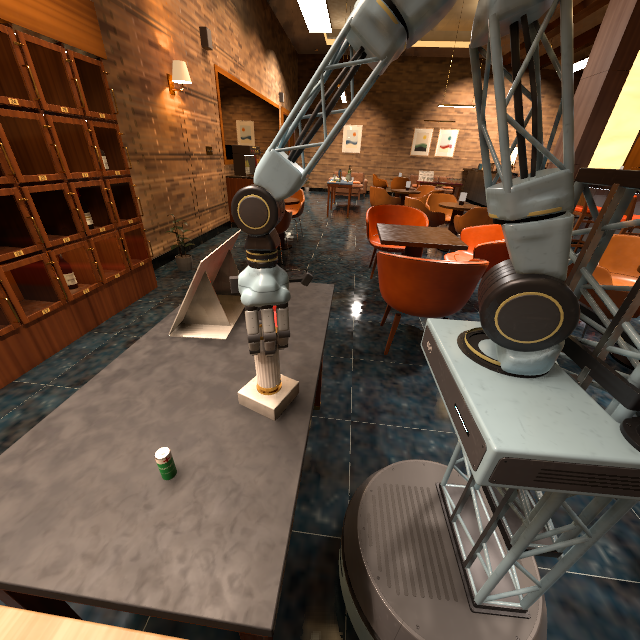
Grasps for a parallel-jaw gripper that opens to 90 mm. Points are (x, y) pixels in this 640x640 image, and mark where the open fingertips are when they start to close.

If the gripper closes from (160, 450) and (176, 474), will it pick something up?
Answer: Yes

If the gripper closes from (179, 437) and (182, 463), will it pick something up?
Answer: No

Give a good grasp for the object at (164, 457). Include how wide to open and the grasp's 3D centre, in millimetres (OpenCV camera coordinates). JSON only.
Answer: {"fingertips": [[152, 470], [179, 456]], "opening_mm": 47, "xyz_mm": [-286, 267, 542]}

